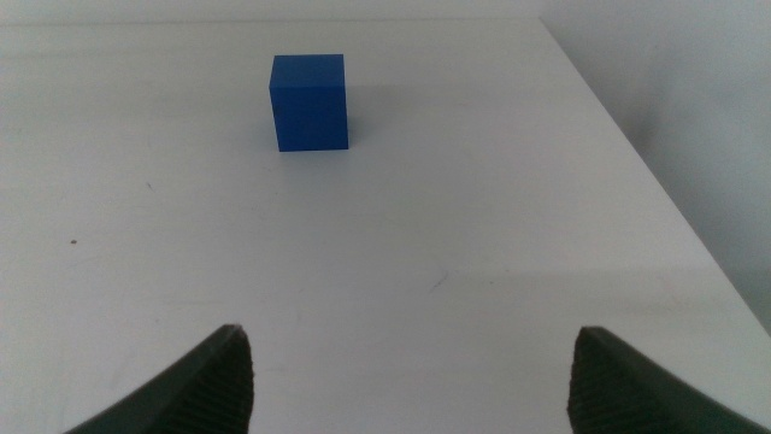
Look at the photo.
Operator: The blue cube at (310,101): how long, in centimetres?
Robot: The true length of the blue cube at (310,101), not its pixel size, is 7.1 centimetres.
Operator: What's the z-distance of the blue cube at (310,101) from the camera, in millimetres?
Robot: Measured from the camera, the blue cube at (310,101) is 370 millimetres away.
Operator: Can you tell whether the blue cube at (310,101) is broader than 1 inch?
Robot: yes
